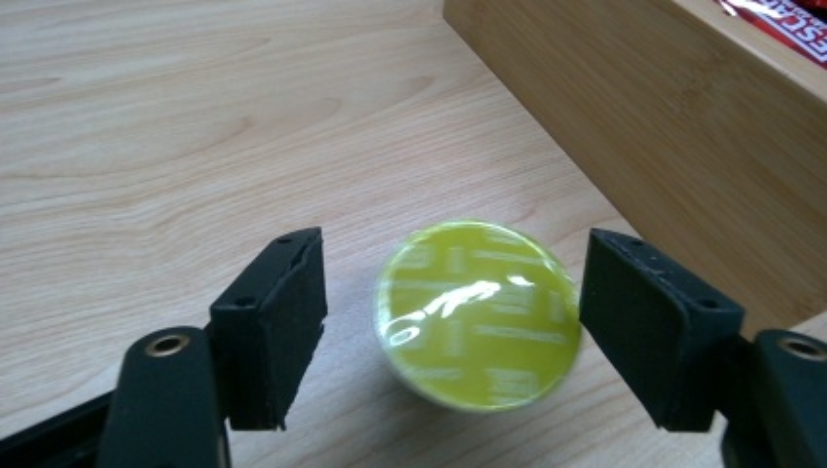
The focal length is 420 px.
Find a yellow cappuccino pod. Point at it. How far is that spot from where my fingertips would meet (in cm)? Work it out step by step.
Where the fingertips would meet: at (451, 258), depth ≈ 11.2 cm
Yellow cappuccino pod: at (478, 320), depth ≈ 10.3 cm
Ahead = object depth - fingertip depth = 10.3 - 11.2 = -0.9 cm
Right of the fingertips ≈ 0.6 cm
Down from the fingertips ≈ 1.5 cm
Distance = √(ahead² + right² + down²) = √((-0.9)² + 0.6² + 1.5²) = 1.8 cm
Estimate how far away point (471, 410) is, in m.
0.092
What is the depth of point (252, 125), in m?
0.189
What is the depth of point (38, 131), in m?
0.176
